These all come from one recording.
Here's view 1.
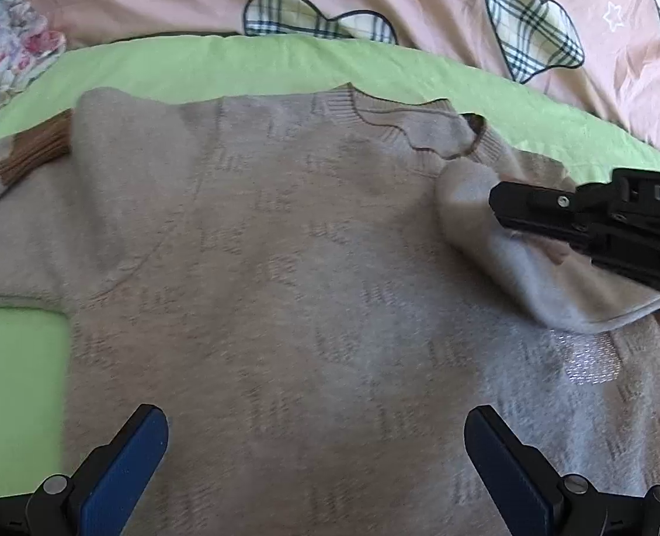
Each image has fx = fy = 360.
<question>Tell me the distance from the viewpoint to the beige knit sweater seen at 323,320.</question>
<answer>The depth is 0.174m.</answer>
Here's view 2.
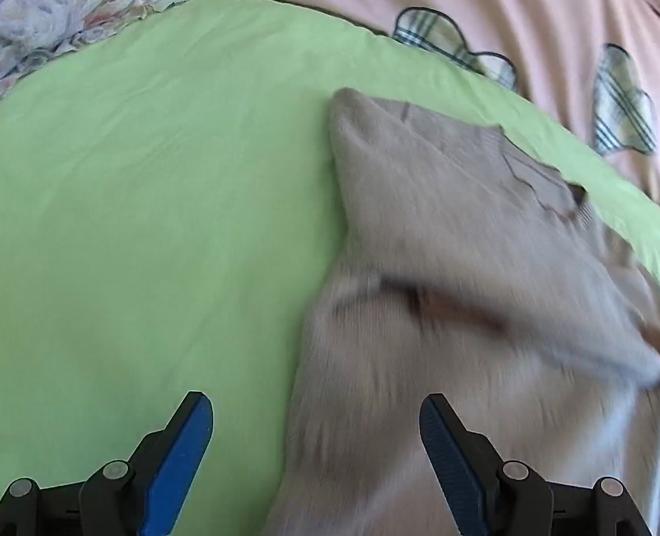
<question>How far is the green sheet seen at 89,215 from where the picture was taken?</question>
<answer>Looks like 0.159m.</answer>
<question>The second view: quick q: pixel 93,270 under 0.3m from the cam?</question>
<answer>Yes.</answer>
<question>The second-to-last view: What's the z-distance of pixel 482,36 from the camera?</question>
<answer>It's 0.396m away.</answer>
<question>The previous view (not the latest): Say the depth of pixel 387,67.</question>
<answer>Somewhere near 0.379m.</answer>
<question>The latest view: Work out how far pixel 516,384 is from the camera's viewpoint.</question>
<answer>Looks like 0.185m.</answer>
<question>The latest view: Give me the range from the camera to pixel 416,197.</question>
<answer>Maybe 0.224m.</answer>
